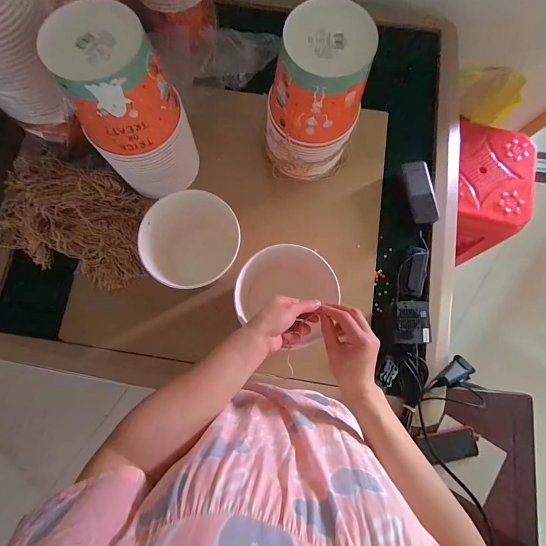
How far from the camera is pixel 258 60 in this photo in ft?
2.157

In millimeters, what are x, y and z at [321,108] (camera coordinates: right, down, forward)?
(72, -245, 455)

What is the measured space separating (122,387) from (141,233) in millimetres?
354

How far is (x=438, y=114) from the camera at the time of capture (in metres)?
0.701

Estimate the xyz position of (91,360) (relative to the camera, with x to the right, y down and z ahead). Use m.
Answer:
(-0.361, 0.173, 0.608)

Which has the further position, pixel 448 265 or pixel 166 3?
pixel 448 265

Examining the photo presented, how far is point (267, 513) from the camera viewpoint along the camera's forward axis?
255mm

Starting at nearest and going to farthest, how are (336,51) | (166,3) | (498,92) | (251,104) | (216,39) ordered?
(336,51)
(166,3)
(216,39)
(251,104)
(498,92)

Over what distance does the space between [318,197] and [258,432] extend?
482 millimetres

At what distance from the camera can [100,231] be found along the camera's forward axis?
577mm

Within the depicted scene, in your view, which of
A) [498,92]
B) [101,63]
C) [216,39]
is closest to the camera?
[101,63]

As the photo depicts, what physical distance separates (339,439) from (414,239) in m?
0.418

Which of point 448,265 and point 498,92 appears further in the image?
point 498,92

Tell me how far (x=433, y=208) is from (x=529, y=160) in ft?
1.664

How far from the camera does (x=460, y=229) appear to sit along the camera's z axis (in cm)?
90.5

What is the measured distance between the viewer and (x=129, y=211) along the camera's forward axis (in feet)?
1.972

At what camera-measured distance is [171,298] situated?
2.038 feet

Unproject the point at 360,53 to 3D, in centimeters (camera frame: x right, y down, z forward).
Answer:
(12.0, -30.3, 42.1)

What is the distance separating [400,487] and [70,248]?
633 millimetres

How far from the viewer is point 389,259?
2.128ft

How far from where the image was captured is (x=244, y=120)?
0.752 meters

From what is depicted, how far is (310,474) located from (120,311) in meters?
0.466

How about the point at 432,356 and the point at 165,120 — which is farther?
the point at 432,356
